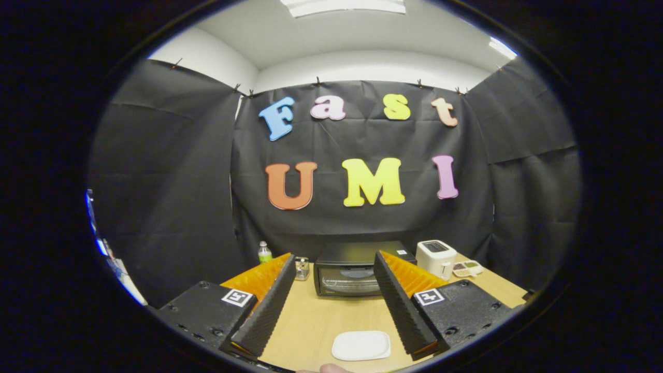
Point to a small bottle, then give the depth in cm. Not visible? Then just say "None".
=> x=264, y=253, 59.4 centimetres
Point to a white toaster. Not visible? Then just say "None".
=> x=436, y=257
